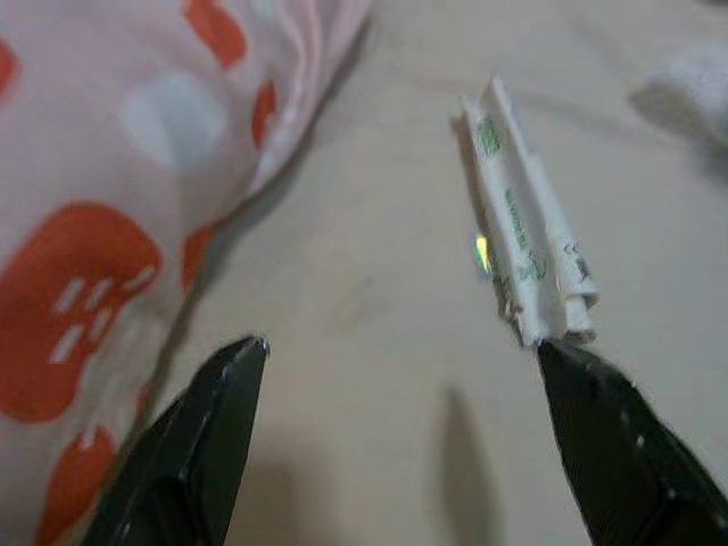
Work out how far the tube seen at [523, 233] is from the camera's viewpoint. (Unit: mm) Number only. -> 194
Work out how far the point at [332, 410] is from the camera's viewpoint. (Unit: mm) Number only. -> 161
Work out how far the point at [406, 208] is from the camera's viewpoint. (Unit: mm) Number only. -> 215
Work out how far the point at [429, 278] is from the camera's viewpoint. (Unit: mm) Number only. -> 194
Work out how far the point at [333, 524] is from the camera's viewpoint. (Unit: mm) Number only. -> 141
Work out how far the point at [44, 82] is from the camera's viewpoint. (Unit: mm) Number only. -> 96
